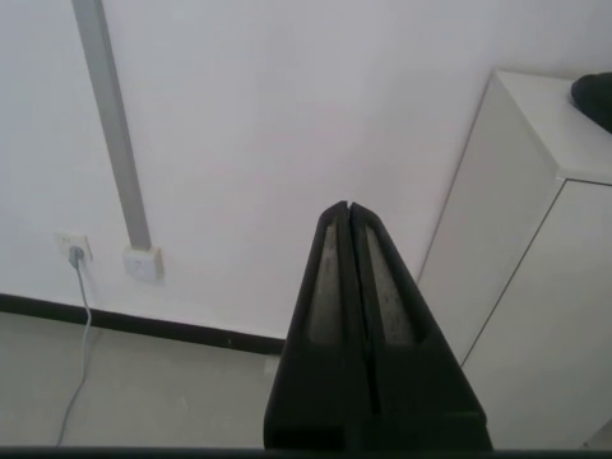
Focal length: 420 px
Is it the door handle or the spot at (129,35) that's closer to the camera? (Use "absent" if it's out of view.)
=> absent
Ranking the spot at (515,339) and the spot at (142,137) by distance from the camera, which comes out farther?
=> spot at (142,137)
